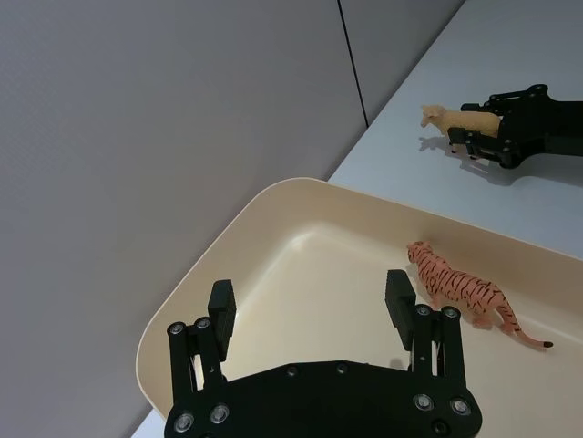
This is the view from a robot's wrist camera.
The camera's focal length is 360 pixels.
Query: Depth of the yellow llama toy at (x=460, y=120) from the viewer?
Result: 40 cm
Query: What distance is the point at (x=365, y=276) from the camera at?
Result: 37 cm
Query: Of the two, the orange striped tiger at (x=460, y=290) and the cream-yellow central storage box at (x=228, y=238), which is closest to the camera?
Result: the orange striped tiger
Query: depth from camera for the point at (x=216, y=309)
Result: 16 cm
